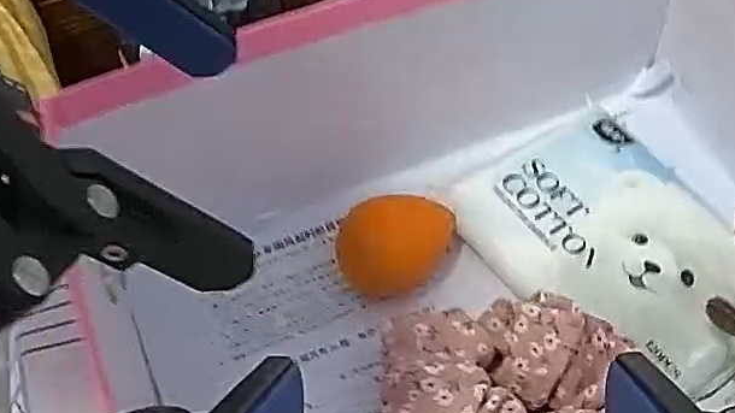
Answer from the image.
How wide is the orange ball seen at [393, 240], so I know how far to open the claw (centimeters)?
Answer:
~4.6 centimeters
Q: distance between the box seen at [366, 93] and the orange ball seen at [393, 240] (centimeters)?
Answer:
~6.1 centimeters
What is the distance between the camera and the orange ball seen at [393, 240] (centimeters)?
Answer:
~36.1 centimeters
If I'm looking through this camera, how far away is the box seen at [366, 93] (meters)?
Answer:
~0.369 meters
